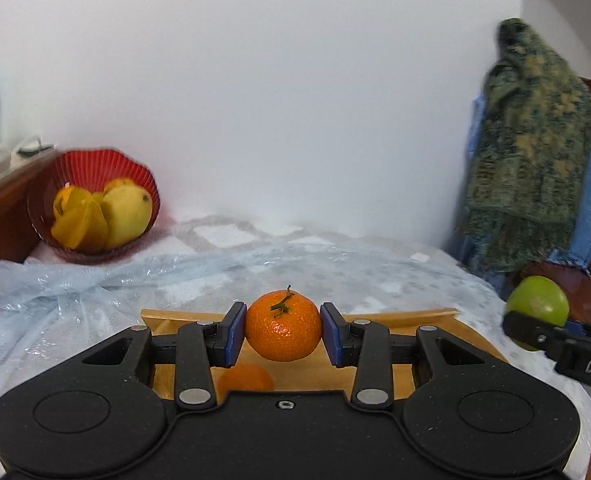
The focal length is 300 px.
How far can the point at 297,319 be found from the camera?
132 millimetres

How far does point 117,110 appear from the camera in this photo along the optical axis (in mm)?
445

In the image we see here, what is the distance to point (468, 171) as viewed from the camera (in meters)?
0.675

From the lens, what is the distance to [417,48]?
50.5cm

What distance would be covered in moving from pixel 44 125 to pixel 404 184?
783mm

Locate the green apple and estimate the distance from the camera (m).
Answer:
(539,304), 0.154 m

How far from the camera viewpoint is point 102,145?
0.465m

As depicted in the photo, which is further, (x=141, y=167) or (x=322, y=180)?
(x=322, y=180)

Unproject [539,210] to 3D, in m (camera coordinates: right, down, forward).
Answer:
(0.669, -0.076, 0.625)

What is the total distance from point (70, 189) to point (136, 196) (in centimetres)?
11.6

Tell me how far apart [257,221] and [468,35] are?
0.665 meters

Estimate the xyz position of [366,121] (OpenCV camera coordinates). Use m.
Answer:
(0.143, -0.238, 0.564)

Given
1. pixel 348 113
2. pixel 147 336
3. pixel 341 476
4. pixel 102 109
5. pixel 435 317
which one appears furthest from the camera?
pixel 348 113

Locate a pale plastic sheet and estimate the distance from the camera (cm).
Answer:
[84,280], 27.4 cm

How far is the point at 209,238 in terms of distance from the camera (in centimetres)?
47.6

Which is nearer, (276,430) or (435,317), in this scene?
(276,430)

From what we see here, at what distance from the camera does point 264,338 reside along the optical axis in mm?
128

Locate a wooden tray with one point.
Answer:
(372, 319)

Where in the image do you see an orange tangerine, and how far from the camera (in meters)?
(283, 325), 0.129 meters

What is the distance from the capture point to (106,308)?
0.872 ft

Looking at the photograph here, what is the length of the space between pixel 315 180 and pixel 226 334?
1.722 feet
